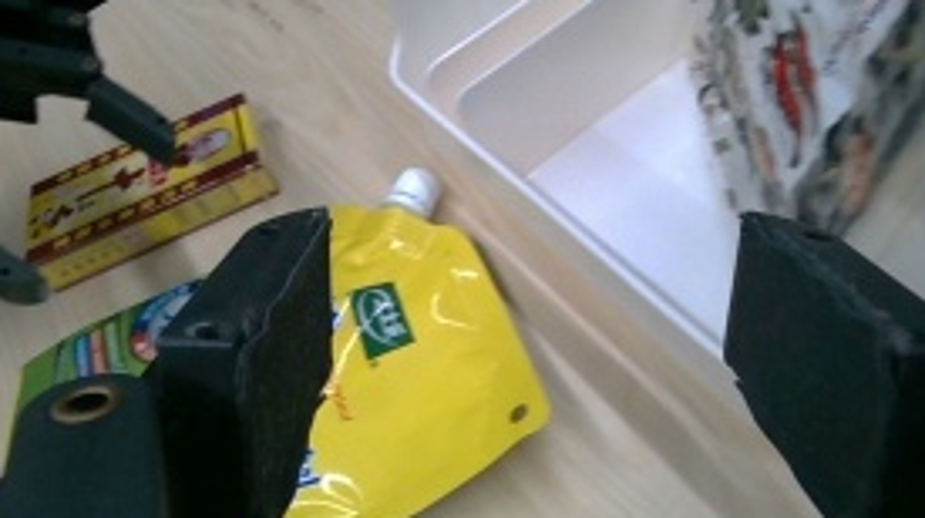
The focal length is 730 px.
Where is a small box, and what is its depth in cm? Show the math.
Location: (122, 203)
Edge pixels: (28, 244), (256, 143)
Apparent span = √((256 - 28)² + (244 - 143)²) = 249 px
Real span ≈ 11.9 cm
Depth = focal length × real span / apparent span = 730 × 11.9 / 249 = 34.9 cm
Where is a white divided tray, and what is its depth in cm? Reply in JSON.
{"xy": [563, 102], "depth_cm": 31.7}
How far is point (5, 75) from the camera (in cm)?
28.5
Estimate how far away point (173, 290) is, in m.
0.317
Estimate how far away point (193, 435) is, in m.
0.069
